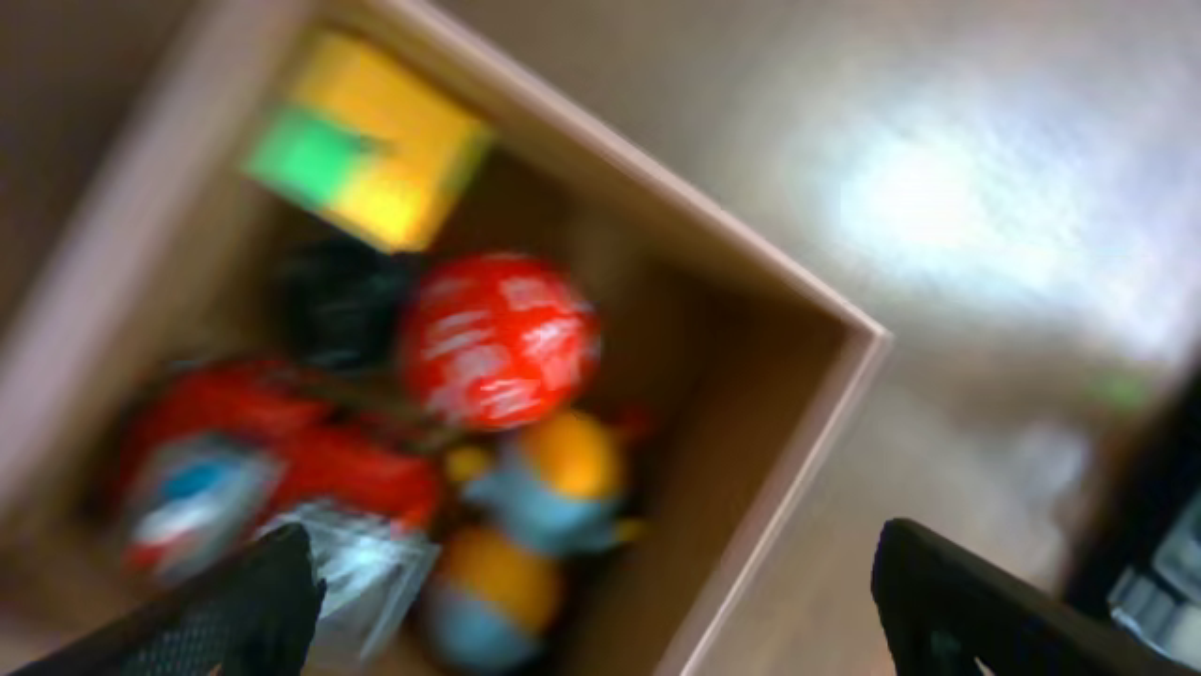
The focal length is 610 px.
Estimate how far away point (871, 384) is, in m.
0.30
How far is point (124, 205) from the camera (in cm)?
14.1
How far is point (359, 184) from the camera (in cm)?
18.9
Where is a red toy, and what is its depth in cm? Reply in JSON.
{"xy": [498, 346], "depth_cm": 19.1}
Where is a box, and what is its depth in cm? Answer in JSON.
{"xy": [744, 350], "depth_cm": 24.9}
